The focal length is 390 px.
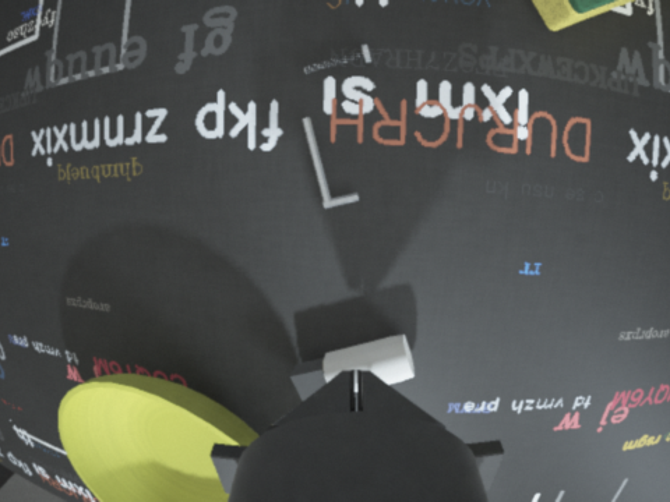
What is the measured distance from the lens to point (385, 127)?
0.143m

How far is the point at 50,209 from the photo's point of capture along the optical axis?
0.175 metres

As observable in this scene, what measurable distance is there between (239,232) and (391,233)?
64 millimetres

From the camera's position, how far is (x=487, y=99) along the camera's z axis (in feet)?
0.439

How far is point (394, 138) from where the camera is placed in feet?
0.471

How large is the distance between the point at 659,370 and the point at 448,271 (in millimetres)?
145

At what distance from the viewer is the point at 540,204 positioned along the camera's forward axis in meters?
0.142

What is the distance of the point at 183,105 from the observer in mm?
150

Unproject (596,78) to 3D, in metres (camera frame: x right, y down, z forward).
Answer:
(0.108, -0.073, 0.123)

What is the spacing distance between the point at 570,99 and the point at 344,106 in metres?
0.093

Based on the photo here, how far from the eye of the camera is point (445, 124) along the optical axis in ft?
0.457

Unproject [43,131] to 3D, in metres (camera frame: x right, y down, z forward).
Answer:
(-0.161, -0.065, 0.163)

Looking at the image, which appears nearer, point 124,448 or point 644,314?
point 644,314

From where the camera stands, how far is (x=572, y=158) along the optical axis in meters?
0.134

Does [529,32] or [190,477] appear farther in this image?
[190,477]

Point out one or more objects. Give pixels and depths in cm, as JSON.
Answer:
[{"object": "bolt", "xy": [339, 60], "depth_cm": 13.4}, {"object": "plug", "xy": [366, 357], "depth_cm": 15.3}, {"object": "bowl", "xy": [147, 439], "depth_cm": 20.5}, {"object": "hex key", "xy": [320, 170], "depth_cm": 14.8}]

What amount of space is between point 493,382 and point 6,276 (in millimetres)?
304

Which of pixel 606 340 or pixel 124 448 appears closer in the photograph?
pixel 606 340
